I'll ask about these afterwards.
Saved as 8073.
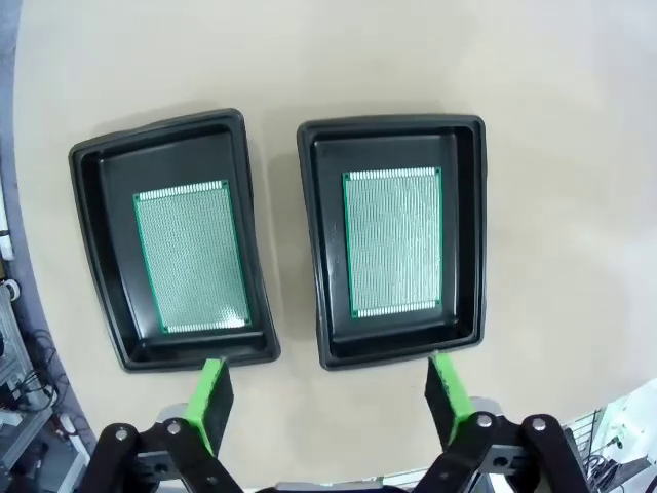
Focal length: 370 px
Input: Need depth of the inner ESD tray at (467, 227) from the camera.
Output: 277 mm
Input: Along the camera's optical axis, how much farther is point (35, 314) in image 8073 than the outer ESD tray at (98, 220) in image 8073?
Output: 876 mm
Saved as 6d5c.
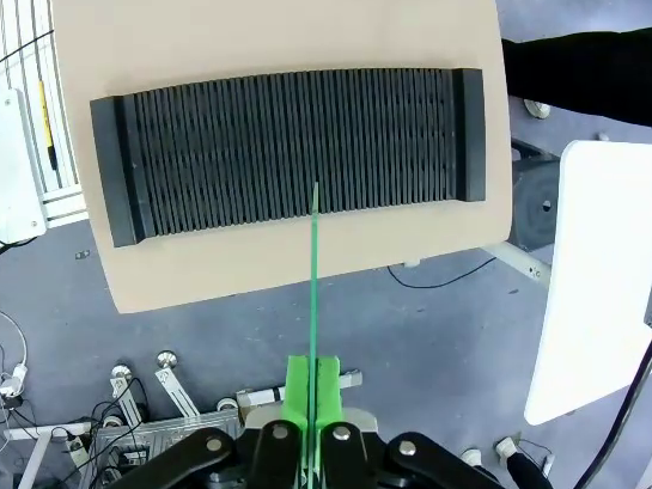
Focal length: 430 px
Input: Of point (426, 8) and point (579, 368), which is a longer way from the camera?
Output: Point (579, 368)
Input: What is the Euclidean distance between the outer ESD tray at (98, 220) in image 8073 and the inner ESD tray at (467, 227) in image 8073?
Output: 289 mm
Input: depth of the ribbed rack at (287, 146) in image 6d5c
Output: 510 mm
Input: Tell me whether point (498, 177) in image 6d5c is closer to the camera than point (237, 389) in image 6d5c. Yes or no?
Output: Yes
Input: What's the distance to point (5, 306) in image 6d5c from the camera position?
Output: 1314 mm
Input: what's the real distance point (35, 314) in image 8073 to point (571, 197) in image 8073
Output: 1650 mm
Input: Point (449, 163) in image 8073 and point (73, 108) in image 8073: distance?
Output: 314 mm
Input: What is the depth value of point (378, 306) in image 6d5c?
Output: 1657 mm
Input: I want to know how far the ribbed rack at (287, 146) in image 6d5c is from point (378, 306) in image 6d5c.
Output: 1228 mm
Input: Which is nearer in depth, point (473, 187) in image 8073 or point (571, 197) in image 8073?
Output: Point (473, 187) in image 8073
